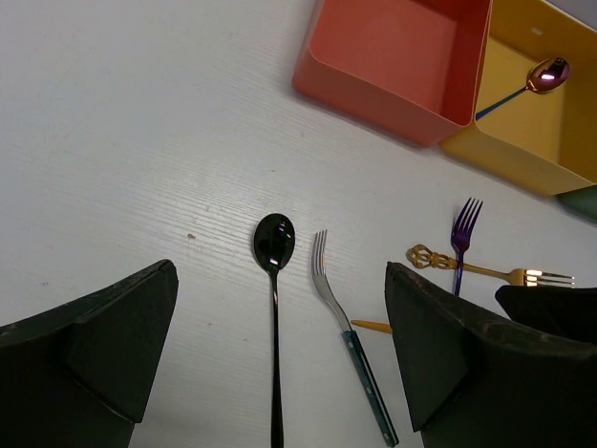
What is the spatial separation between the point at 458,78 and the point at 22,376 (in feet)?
1.556

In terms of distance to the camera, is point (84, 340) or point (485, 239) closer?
point (84, 340)

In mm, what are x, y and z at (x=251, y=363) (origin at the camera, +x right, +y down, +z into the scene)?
(-41, 123, 330)

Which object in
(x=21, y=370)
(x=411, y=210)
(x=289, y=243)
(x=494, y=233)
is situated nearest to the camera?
(x=21, y=370)

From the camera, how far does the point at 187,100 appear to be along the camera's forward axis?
35.7 centimetres

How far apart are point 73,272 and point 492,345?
32.0 centimetres

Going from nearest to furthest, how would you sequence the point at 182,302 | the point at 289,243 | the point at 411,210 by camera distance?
the point at 182,302 → the point at 289,243 → the point at 411,210

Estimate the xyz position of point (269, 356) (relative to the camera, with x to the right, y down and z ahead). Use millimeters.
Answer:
(-26, 119, 335)

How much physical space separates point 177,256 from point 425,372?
26.6 cm

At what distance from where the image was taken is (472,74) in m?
0.408

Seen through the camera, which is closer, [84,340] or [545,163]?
[84,340]

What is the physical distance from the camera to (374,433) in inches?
13.84

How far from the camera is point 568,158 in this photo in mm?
475

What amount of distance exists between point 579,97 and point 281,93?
402 millimetres

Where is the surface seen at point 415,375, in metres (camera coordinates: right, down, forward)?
(0.035, 0.045, 0.111)

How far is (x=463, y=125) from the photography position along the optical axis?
39.0cm

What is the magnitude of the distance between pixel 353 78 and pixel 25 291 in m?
0.334

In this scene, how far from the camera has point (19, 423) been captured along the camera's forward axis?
0.219 ft

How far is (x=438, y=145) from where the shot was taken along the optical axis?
439 mm

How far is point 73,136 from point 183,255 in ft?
0.463

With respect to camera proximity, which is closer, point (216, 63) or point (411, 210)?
point (216, 63)

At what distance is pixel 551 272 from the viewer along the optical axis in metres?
0.456

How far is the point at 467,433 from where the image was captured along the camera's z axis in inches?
3.09
